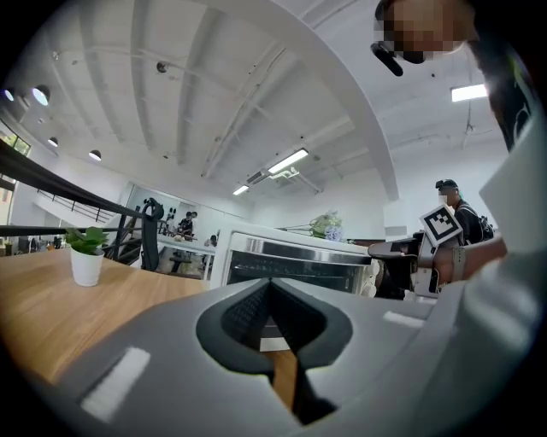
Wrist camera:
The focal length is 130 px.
point column 181, row 159 behind point column 284, row 115 (depth) ... 7.1ft
point column 201, row 203 behind point column 278, row 117 (depth) ... 9.4ft
point column 275, row 202 behind point column 246, row 160 (depth) ... 4.6ft
distance point column 246, row 160 to point column 284, row 115 ... 6.8ft
straight-line distance point column 257, row 156 to point column 275, row 202 ... 7.2ft
point column 257, row 156 distance from viewpoint ... 12.2ft
Euclidean distance point column 278, row 117 to point column 181, row 159 ... 14.3ft
